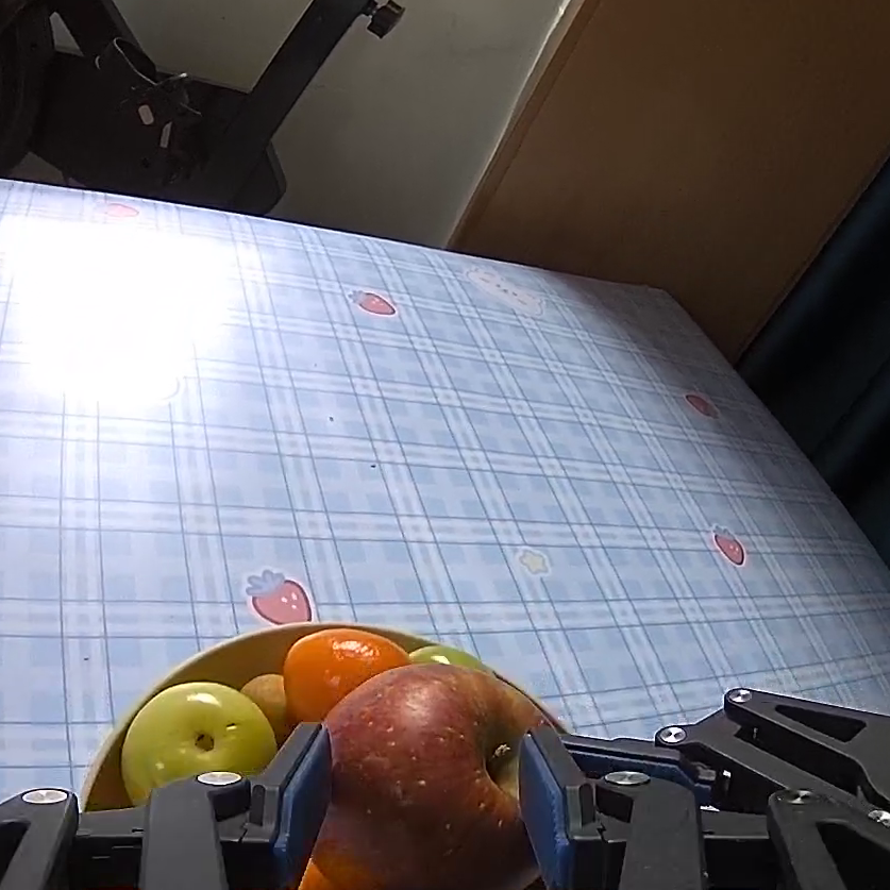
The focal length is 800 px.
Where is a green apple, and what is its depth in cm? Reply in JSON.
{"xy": [200, 725], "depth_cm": 21.7}
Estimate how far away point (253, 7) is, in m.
1.07
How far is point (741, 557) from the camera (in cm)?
47.7
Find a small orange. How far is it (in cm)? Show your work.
Pixel: (330, 662)
Edges: (286, 695), (377, 635)
Span in pixels = sqrt((377 - 286)^2 + (695 - 635)^2) = 109 px
True span ≈ 3.4 cm
Distance = focal length * true span / span in pixels = 800 * 3.4 / 109 = 25.0 cm
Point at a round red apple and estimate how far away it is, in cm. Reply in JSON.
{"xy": [424, 817], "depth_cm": 14.8}
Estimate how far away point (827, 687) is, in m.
0.43
